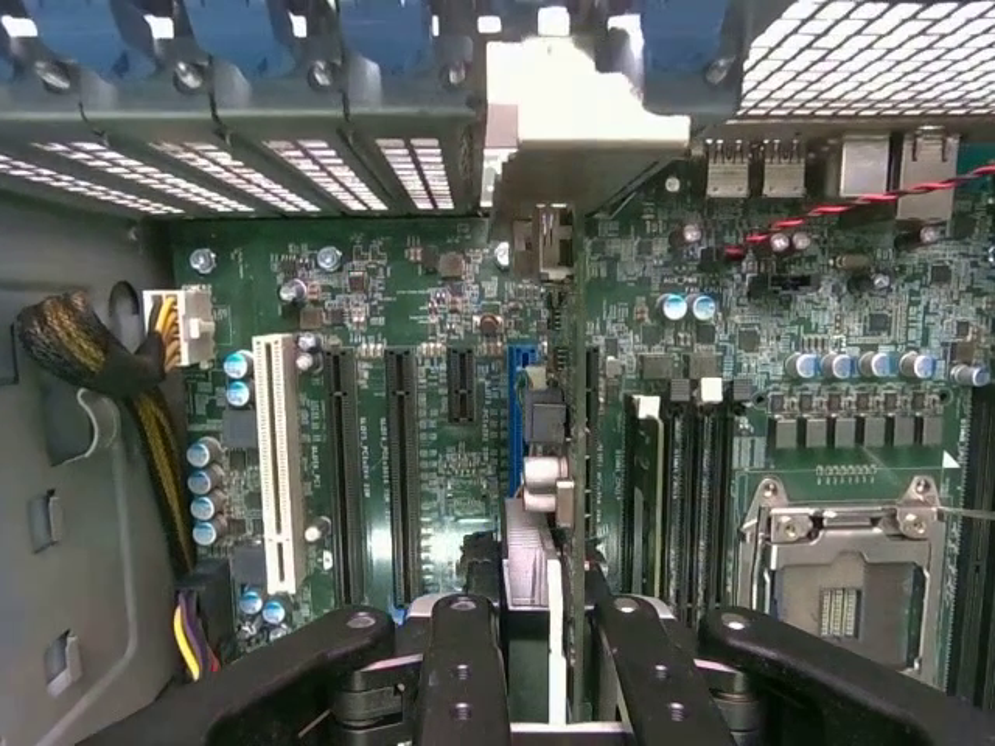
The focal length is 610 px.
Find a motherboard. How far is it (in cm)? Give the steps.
Position in the image: (779, 389)
Edges: (186, 388), (969, 430)
Size in pixels = √((969 - 186)² + (430 - 388)²) = 784 px
Physical size ≈ 27.4 cm
Distance = focal length · physical size / size in pixels = 610 · 27.4 / 784 = 21.3 cm
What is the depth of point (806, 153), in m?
0.19
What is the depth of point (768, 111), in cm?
16.1
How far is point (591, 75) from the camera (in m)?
0.09
